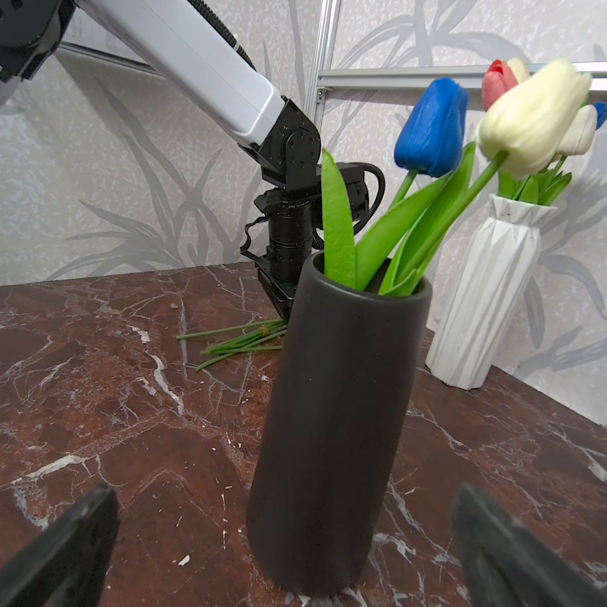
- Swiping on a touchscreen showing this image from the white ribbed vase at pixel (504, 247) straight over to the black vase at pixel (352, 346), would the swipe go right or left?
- Left.
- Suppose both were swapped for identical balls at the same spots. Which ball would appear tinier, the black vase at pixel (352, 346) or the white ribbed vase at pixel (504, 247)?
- The white ribbed vase.
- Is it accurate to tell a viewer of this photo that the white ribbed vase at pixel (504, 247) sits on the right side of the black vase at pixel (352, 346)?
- Yes.
